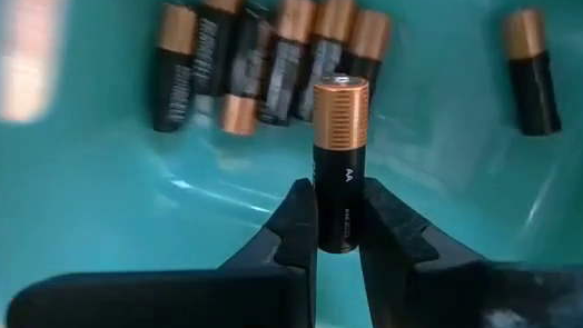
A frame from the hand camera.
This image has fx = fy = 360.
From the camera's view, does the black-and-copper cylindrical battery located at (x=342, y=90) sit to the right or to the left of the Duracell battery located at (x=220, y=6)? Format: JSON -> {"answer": "right"}
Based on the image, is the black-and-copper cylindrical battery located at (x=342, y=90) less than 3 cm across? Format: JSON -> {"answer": true}
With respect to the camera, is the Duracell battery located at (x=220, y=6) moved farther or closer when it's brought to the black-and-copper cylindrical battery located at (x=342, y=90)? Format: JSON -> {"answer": "closer"}
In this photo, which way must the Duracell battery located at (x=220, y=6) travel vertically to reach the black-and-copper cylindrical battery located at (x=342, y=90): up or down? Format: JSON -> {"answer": "down"}
